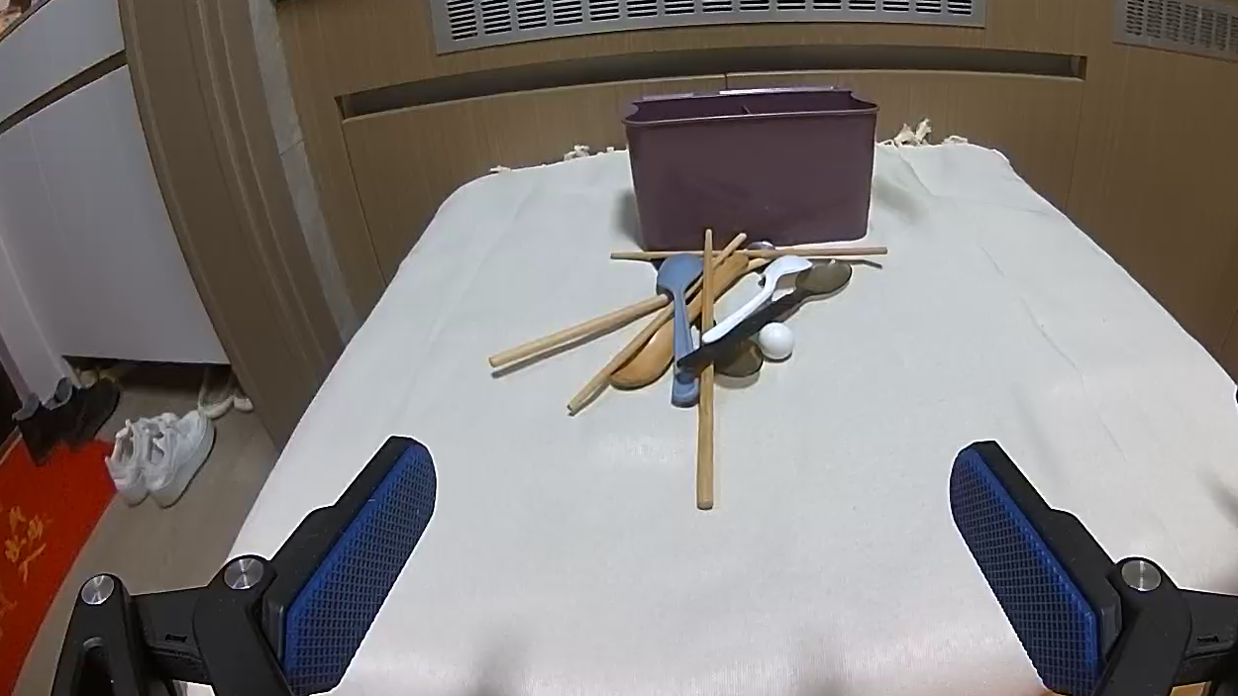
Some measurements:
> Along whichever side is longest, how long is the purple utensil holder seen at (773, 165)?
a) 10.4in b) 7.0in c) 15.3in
b
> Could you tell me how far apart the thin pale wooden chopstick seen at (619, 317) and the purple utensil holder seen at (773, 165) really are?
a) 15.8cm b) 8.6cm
a
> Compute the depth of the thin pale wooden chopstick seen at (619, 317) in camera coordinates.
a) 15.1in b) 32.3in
a
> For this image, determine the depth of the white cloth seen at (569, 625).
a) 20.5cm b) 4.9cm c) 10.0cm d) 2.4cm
a
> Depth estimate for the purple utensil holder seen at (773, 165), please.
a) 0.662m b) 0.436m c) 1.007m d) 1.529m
b
